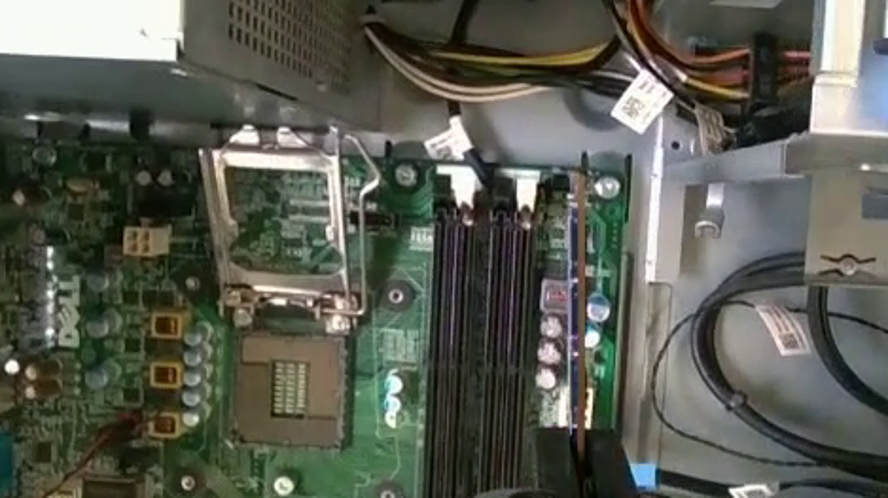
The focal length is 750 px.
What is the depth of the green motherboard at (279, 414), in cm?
27.9
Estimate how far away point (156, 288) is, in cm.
27.1
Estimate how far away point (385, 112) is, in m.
0.274
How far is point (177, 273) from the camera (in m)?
0.271
